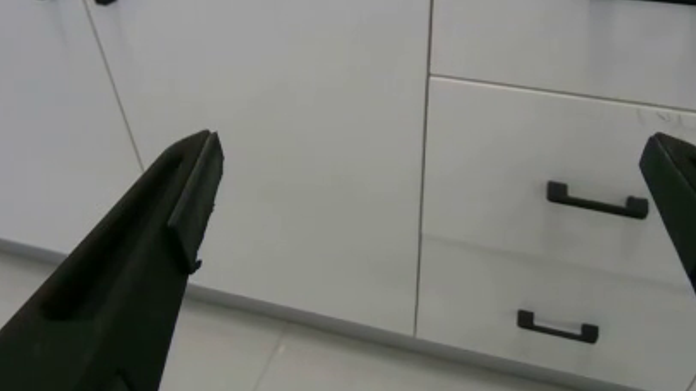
3D dist pixel x=252, y=307 to pixel x=340, y=31 - 501 millimetres
pixel x=537, y=126 ↔ pixel x=527, y=348 distance - 333 millimetres
camera distance pixel x=252, y=307 minus pixel x=527, y=348 - 171 millimetres
d(pixel x=148, y=208, pixel x=444, y=216) - 547 millimetres
measured depth of pixel x=340, y=31 - 547 millimetres
depth at pixel x=444, y=216 - 635 millimetres
pixel x=148, y=208 camera range - 109 millimetres
depth of pixel x=576, y=182 - 555 millimetres
